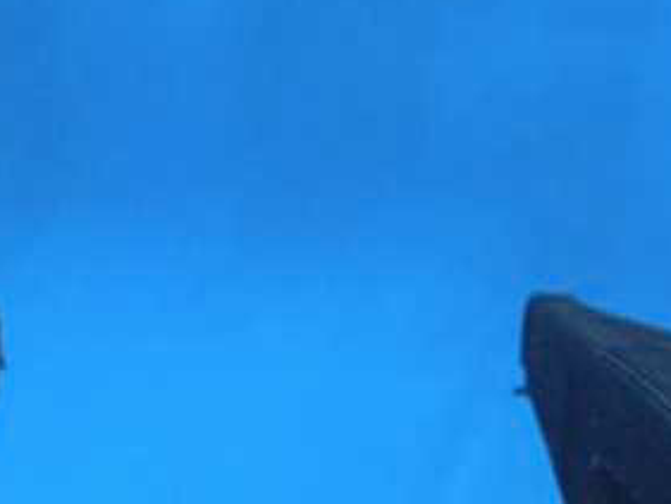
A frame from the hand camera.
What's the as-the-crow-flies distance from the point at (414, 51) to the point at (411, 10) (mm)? 6
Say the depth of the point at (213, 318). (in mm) 236
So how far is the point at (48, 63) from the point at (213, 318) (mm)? 47
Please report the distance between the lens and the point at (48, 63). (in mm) 230
